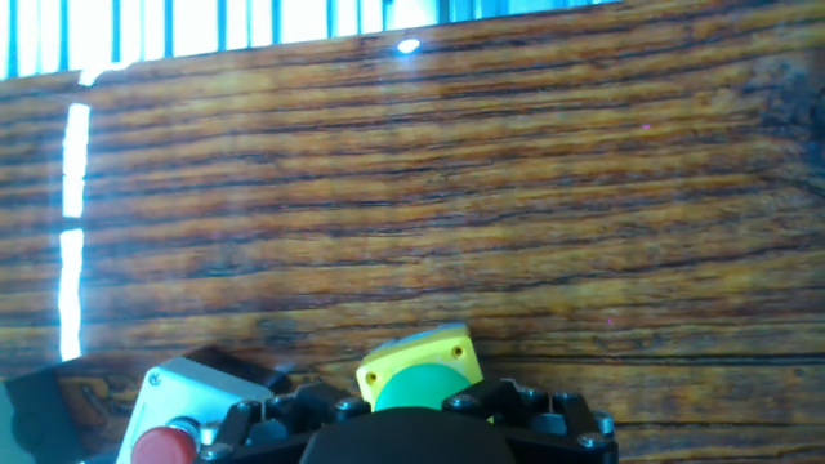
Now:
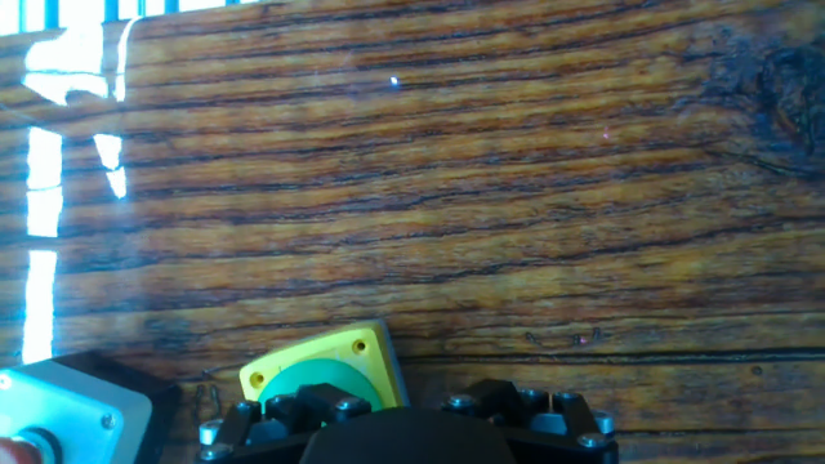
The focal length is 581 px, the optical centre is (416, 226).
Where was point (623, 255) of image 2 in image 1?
[682, 269]
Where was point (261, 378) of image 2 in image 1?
[374, 377]
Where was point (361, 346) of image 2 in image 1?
[459, 351]
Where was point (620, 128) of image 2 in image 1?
[683, 154]
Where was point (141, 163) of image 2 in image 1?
[251, 181]
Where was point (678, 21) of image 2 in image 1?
[741, 56]
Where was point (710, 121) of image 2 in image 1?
[766, 149]
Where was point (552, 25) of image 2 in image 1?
[623, 58]
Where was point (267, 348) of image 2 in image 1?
[364, 346]
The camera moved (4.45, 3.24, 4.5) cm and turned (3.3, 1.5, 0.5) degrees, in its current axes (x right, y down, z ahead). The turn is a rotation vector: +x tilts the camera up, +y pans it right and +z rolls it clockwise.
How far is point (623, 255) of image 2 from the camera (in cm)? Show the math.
Match in image 1: (682, 269)
Lens distortion: small
With the camera's turn undone = (682, 269) rotated by (-3.3, -1.5, -0.5) degrees = (666, 300)
Shift in y = 300 - 255 = 45 px
Pixels from centre = 300 - 226 = 74 px
Depth = (focal length * move down - pixels from centre * move ahead) / shift = (581 * 3.24 - 74 * 4.5) / 45 = (1882.44 - 333) / 45 = 1549.44 / 45 = 34.4 cm
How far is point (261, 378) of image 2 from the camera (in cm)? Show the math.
Match in image 1: (374, 377)
Lens distortion: small
With the camera's turn undone = (374, 377) rotated by (-3.3, -1.5, -0.5) degrees = (359, 414)
Shift in x = 359 - 261 = 98 px
Pixels from centre = 359 - 416 = -57 px
Depth = (focal length * move right - pixels from centre * move ahead) / shift = (581 * 4.45 - (-57) * 4.5) / 98 = (2585.45 - (-256.5)) / 98 = 2841.95 / 98 = 29.0 cm
